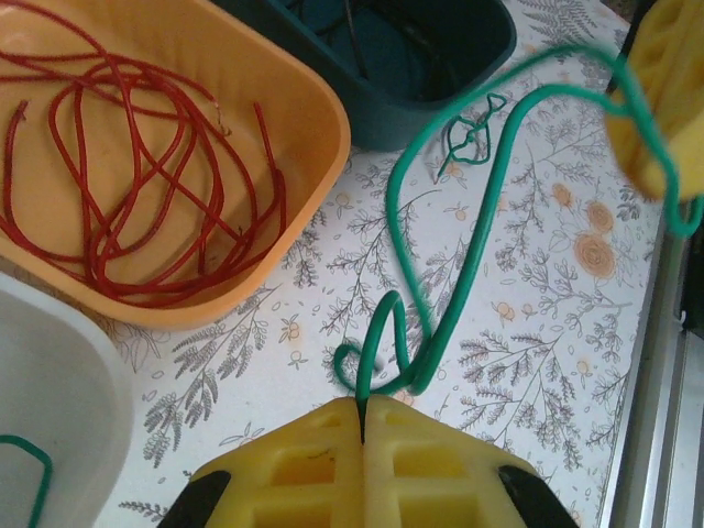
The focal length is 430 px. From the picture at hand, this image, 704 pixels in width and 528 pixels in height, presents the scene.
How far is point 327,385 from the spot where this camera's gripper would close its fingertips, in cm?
14.9

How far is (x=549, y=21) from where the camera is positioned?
447 mm

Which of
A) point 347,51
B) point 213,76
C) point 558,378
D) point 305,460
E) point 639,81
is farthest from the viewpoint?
point 347,51

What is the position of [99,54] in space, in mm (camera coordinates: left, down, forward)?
(157, -129, 260)

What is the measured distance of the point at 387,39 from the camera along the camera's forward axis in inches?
14.13

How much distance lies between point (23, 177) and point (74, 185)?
2.4 centimetres

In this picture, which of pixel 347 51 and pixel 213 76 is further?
pixel 347 51

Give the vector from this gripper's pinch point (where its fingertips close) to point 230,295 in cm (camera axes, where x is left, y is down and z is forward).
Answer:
(5.3, -2.2, 8.1)

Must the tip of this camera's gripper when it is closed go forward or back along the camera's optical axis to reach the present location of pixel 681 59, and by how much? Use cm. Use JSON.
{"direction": "forward", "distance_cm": 2.2}

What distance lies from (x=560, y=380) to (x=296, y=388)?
0.583 ft

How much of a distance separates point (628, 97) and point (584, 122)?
32.0 cm

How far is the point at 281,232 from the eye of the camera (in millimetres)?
251

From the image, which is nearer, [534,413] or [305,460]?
[305,460]

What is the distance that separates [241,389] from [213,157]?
0.452 ft

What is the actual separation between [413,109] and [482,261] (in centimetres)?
12.1

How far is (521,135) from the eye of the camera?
0.366 m

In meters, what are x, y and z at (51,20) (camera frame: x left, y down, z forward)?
(0.188, -0.151, 0.263)

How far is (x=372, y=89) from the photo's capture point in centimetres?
22.8

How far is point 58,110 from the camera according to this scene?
24.7cm

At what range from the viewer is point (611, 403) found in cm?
29.0

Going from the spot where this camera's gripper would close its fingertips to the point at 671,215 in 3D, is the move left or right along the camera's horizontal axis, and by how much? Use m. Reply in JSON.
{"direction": "right", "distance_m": 0.087}

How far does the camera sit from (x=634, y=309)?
33.0 cm

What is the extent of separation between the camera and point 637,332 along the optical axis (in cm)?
32.2

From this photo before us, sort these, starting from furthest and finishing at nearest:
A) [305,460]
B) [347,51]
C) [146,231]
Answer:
[347,51] > [146,231] > [305,460]

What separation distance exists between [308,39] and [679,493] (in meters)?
0.364

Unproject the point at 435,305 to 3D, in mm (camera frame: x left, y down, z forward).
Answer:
(-51, 26, 278)
